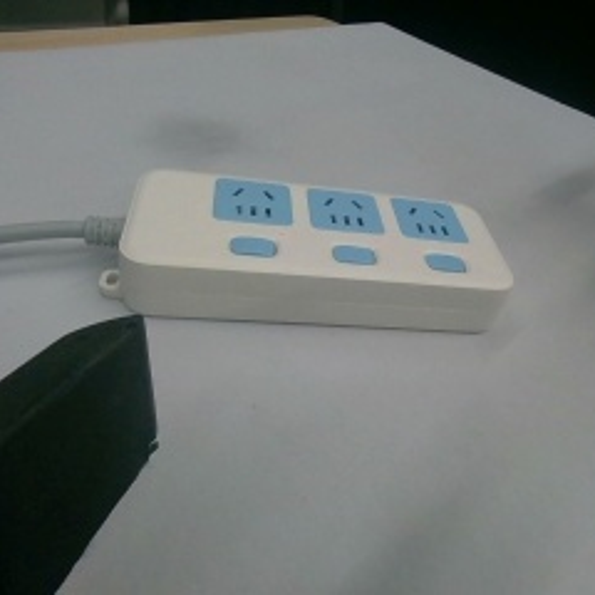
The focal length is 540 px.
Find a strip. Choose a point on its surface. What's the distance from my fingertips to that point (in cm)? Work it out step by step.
Where the fingertips would meet: at (410, 333), depth ≈ 11.4 cm
Strip: at (318, 251), depth ≈ 22.4 cm
Ahead = object depth - fingertip depth = 22.4 - 11.4 = 11.0 cm
Right of the fingertips ≈ -2.9 cm
Down from the fingertips ≈ -2.7 cm
Distance = √(ahead² + right² + down²) = √(11.0² + (-2.9)² + (-2.7)²) = 11.7 cm
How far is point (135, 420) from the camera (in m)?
0.081
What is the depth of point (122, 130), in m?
0.324
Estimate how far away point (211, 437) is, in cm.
18.1
